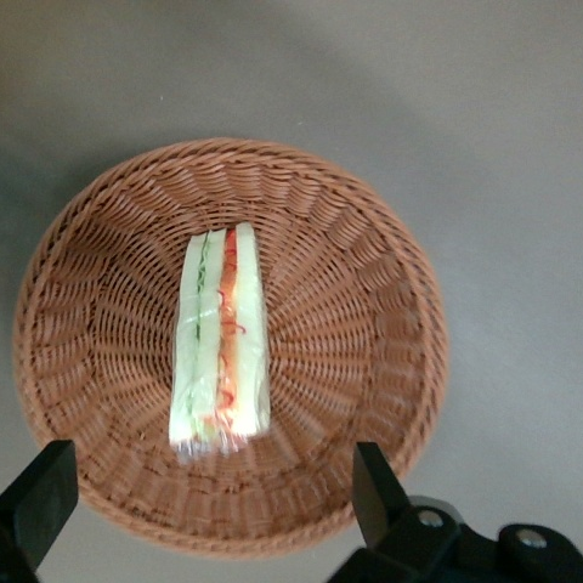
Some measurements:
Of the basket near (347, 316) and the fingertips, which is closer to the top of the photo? The basket near (347, 316) is closer to the top edge than the fingertips.
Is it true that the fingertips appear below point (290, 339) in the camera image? Yes.
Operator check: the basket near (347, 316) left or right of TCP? Right, judging by the image.
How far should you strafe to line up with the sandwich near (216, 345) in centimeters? About 0.9 cm to the left, I think.
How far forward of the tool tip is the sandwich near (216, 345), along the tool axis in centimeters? Estimated 12.1 cm.
